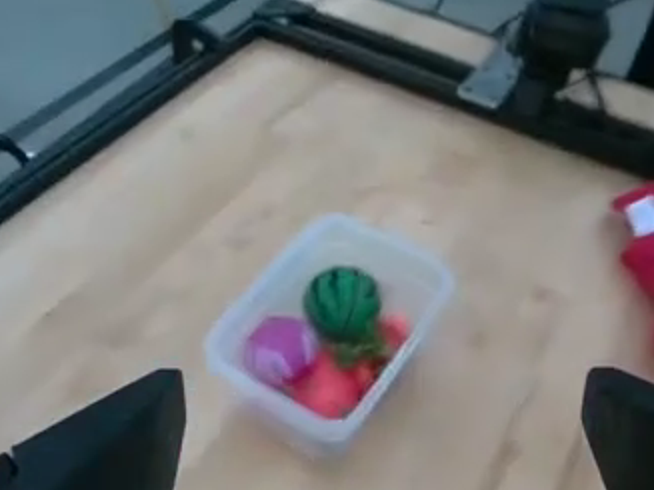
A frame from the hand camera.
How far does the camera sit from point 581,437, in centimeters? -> 48.7 cm
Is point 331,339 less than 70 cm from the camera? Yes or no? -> yes
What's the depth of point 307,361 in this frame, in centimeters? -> 44.9 cm
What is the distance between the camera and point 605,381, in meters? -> 0.100 m
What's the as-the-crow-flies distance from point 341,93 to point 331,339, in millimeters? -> 373 mm
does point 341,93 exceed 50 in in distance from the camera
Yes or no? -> no
